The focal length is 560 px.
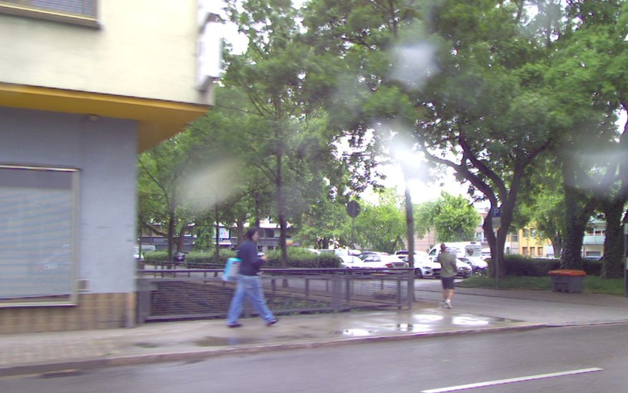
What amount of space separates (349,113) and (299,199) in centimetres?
3735

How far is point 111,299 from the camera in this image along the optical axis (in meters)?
9.99

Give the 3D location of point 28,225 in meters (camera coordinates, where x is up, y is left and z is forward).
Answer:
(-0.47, 4.86, 9.56)

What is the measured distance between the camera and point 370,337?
9369mm

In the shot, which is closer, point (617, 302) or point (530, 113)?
point (530, 113)

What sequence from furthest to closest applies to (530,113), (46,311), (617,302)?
(617,302) → (530,113) → (46,311)

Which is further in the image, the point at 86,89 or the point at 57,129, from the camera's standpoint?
the point at 57,129

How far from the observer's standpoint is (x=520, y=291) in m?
21.0

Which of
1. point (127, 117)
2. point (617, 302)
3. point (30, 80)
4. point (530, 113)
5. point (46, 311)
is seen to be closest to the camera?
point (30, 80)

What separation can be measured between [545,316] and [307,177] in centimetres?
3675

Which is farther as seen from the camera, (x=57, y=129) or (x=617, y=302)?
(x=617, y=302)

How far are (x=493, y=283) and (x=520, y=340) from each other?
15.4m

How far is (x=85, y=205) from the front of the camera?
994 cm

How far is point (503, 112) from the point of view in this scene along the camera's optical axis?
14048mm

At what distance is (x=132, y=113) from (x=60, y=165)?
1.53 m

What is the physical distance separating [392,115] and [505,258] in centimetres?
1860

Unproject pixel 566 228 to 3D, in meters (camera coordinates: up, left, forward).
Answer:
(-1.63, -13.41, 29.59)

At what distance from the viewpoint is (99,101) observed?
31.1 feet

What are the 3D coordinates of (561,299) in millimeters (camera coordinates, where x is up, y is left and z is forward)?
(-3138, -7849, 17527)

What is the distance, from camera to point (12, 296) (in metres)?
9.70

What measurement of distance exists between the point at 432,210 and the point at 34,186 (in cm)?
7364

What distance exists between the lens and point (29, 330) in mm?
9299

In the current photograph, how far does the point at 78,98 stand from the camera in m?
9.44
